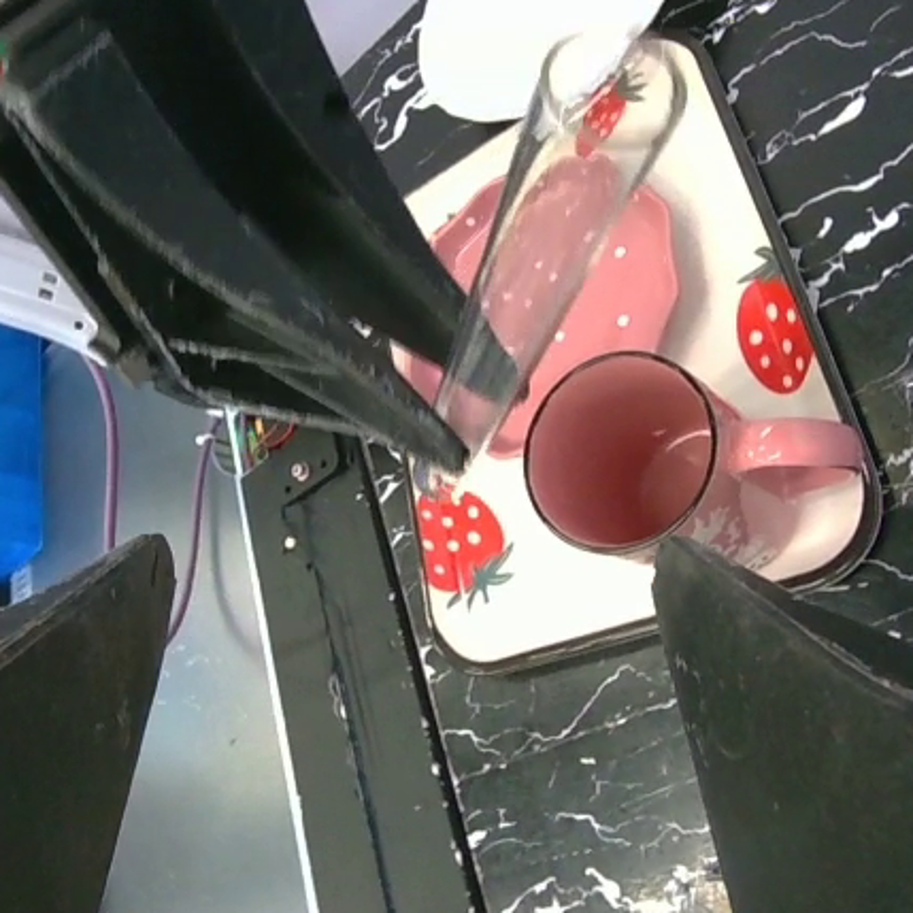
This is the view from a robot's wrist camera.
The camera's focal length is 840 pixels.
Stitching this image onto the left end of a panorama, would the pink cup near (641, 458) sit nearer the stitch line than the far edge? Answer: yes
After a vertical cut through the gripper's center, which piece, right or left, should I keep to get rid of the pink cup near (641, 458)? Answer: left
